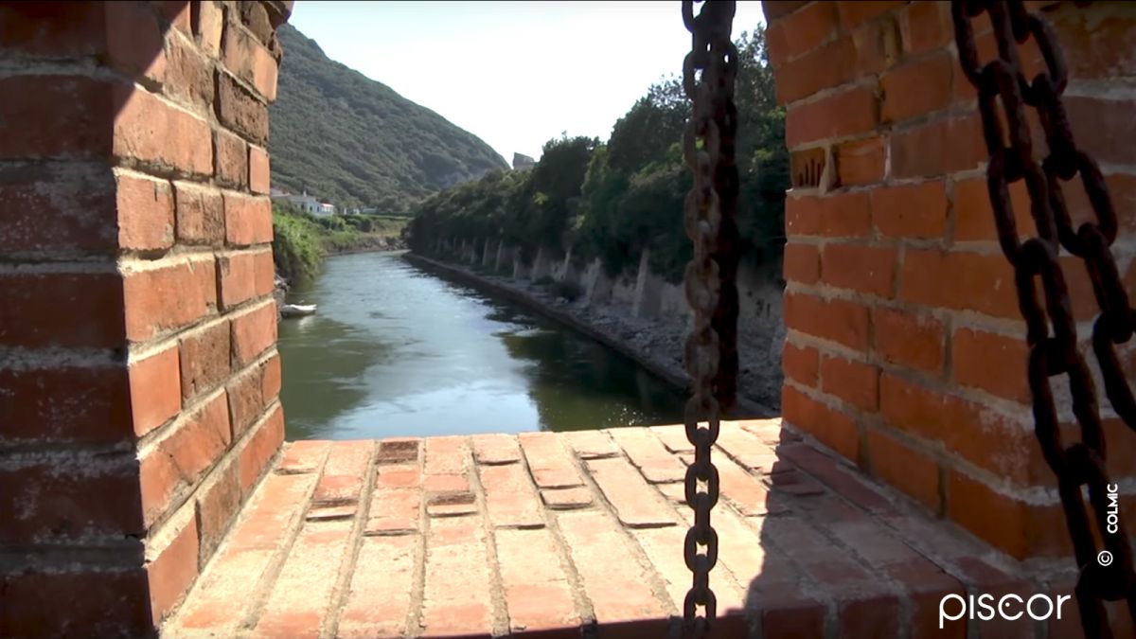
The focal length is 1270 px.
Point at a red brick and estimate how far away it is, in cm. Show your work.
Position in the image: (964, 429)
Edges: (879, 388), (1050, 472)
Span in the image = √((1050 - 879)² + (472 - 388)²) = 191 px
True span ≈ 20.0 cm
Depth = focal length · true span / span in the image = 1270 · 20.0 / 191 = 133.0 cm
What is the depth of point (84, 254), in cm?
129.5
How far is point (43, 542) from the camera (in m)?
1.300
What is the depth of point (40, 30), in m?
1.293
